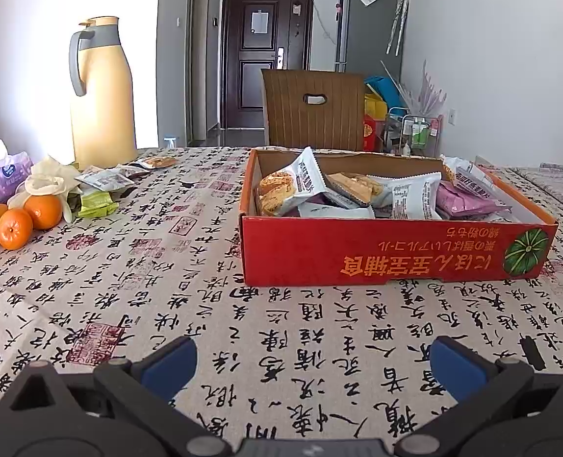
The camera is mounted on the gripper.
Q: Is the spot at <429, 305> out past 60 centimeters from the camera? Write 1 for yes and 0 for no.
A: 0
